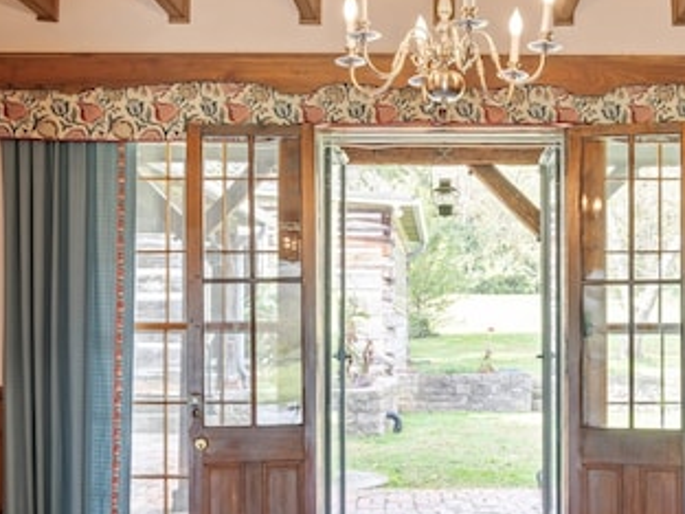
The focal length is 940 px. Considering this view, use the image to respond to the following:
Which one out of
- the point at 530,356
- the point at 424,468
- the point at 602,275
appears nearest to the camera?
the point at 602,275

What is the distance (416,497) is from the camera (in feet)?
22.9

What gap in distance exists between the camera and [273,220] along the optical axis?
4.71m

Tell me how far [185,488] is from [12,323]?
119cm

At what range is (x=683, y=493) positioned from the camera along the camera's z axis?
4330 millimetres

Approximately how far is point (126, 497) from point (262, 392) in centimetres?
85

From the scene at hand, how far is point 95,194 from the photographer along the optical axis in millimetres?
4794

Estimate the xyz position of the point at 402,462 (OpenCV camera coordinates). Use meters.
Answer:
(0.54, 1.85, 8.39)

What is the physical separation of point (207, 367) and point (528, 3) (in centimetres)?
242

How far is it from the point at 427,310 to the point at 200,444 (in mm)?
8301

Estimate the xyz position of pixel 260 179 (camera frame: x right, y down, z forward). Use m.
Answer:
(-0.39, -0.38, 4.73)

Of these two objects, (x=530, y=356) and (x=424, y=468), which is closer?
(x=424, y=468)

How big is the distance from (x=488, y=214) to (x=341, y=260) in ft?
27.5

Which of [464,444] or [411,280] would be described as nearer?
[464,444]

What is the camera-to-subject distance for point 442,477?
7.71 m

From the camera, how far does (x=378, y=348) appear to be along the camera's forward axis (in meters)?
9.86

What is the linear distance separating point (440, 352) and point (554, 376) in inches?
283

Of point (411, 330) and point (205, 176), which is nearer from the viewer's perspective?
point (205, 176)

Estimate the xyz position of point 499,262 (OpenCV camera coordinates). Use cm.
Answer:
(222, 8, 1323)

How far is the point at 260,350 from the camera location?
15.4 feet

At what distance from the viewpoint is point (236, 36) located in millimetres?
4869

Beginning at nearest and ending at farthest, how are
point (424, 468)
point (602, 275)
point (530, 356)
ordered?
1. point (602, 275)
2. point (424, 468)
3. point (530, 356)

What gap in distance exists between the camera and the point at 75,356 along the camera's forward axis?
4713mm
